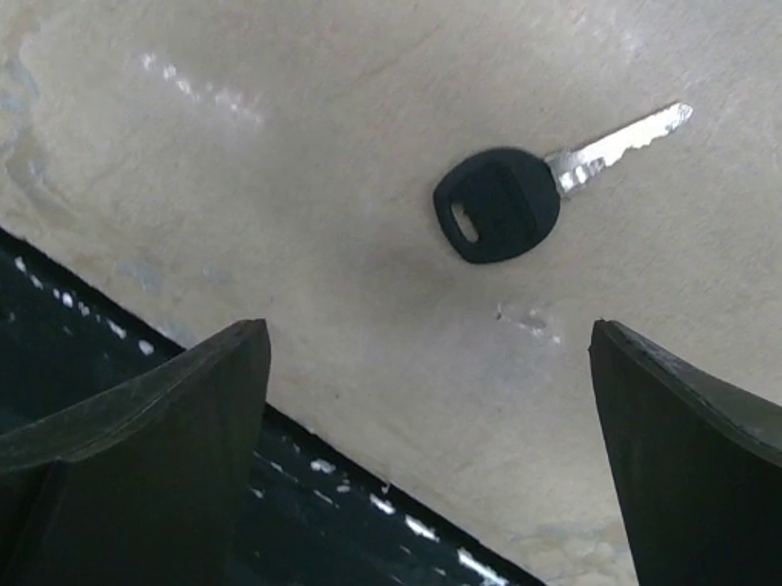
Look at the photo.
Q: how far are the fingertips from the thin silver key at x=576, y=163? 2.2 in
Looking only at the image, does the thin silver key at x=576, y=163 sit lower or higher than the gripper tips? higher
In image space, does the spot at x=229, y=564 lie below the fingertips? yes
